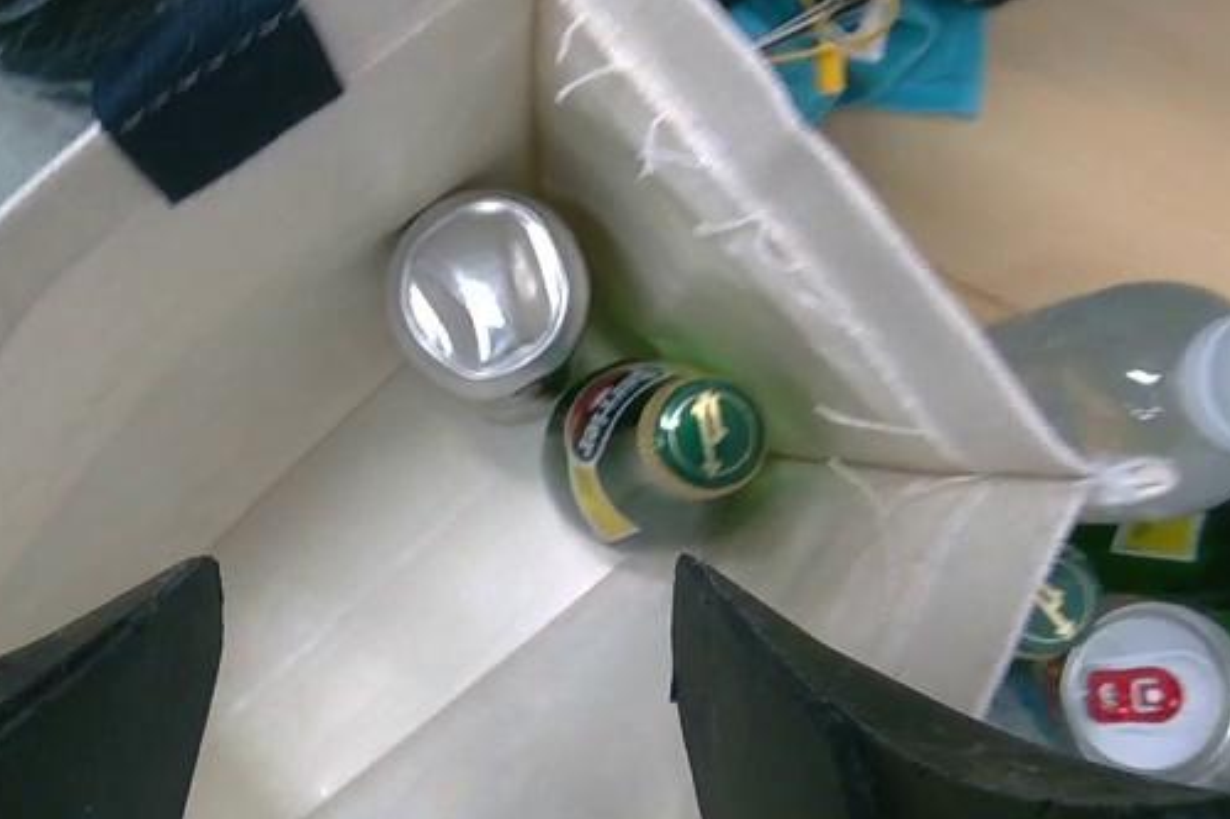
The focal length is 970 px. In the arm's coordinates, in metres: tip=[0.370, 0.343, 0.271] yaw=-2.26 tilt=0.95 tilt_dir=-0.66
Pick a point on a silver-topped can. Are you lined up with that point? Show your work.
Silver-topped can: at (1154, 682)
Going straight down, the gripper lands at: (495, 552)
Gap right in the picture ≈ 0.186 m
Gap up in the picture ≈ -0.034 m
Picture right, in the arm's axes = (cos(yaw), sin(yaw)) = (cos(-2.26), sin(-2.26)) = (-0.636, -0.772)
Picture up, in the arm's axes = (-sin(yaw), cos(yaw)) = (0.772, -0.636)
Move = gap right * picture right + gap up * picture up = 0.186 * (-0.636, -0.772) + (-0.034) * (0.772, -0.636) = (-0.145, -0.122) m
Goal = tip + move = (0.370, 0.343) + (-0.145, -0.122) = (0.225, 0.221) m
Distance to move = sqrt((-0.145)^2 + (-0.122)^2) = 0.189 m
Lined up (within 0.02 m)? 0.189 >= 0.02, so no
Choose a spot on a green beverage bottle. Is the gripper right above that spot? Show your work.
Green beverage bottle: at (649, 442)
Going straight down, the gripper lands at: (495, 552)
Gap right in the picture ≈ 0.042 m
Gap up in the picture ≈ 0.028 m
Picture right, in the arm's axes = (cos(yaw), sin(yaw)) = (cos(-2.26), sin(-2.26)) = (-0.636, -0.772)
Picture up, in the arm's axes = (-sin(yaw), cos(yaw)) = (0.772, -0.636)
Move = gap right * picture right + gap up * picture up = 0.042 * (-0.636, -0.772) + 0.028 * (0.772, -0.636) = (-0.005, -0.050) m
Goal = tip + move = (0.370, 0.343) + (-0.005, -0.050) = (0.365, 0.293) m
Distance to move = sqrt((-0.005)^2 + (-0.050)^2) = 0.050 m
Lined up (within 0.02 m)? 0.050 >= 0.02, so no
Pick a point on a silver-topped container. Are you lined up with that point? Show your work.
Silver-topped container: at (486, 267)
Going straight down, the gripper lands at: (495, 552)
Gap right in the picture ≈ 0.003 m
Gap up in the picture ≈ 0.078 m
Picture right, in the arm's axes = (cos(yaw), sin(yaw)) = (cos(-2.26), sin(-2.26)) = (-0.636, -0.772)
Picture up, in the arm's axes = (-sin(yaw), cos(yaw)) = (0.772, -0.636)
Move = gap right * picture right + gap up * picture up = 0.003 * (-0.636, -0.772) + 0.078 * (0.772, -0.636) = (0.058, -0.052) m
Goal = tip + move = (0.370, 0.343) + (0.058, -0.052) = (0.428, 0.291) m
Distance to move = sqrt(0.058^2 + (-0.052)^2) = 0.078 m
Lined up (within 0.02 m)? 0.078 >= 0.02, so no
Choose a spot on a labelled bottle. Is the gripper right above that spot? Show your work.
Labelled bottle: at (1132, 368)
Going straight down, the gripper lands at: (495, 552)
Gap right in the picture ≈ 0.157 m
Gap up in the picture ≈ 0.047 m
Picture right, in the arm's axes = (cos(yaw), sin(yaw)) = (cos(-2.26), sin(-2.26)) = (-0.636, -0.772)
Picture up, in the arm's axes = (-sin(yaw), cos(yaw)) = (0.772, -0.636)
Move = gap right * picture right + gap up * picture up = 0.157 * (-0.636, -0.772) + 0.047 * (0.772, -0.636) = (-0.064, -0.151) m
Goal = tip + move = (0.370, 0.343) + (-0.064, -0.151) = (0.306, 0.192) m
Distance to move = sqrt((-0.064)^2 + (-0.151)^2) = 0.164 m
Lined up (within 0.02 m)? 0.164 >= 0.02, so no
